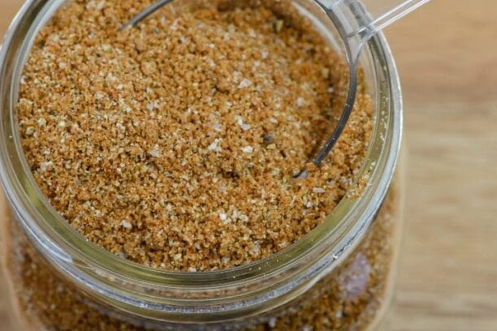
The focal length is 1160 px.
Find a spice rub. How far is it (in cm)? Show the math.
Location: (187, 122)
Edge pixels: (20, 79), (360, 165)
Apparent size = √((360 − 20)² + (165 − 79)²) = 351 px
True size ≈ 5.7 cm
Distance = focal length × true size / apparent size = 1160 × 5.7 / 351 = 18.8 cm
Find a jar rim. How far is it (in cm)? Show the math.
Location: (143, 277)
Edge pixels: (23, 5), (302, 290)
Apparent size = √((302 − 23)² + (290 − 5)²) = 399 px
True size ≈ 6.6 cm
Distance = focal length × true size / apparent size = 1160 × 6.6 / 399 = 19.2 cm
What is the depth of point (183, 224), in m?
0.186
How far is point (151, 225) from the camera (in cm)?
18.6
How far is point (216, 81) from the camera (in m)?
0.193
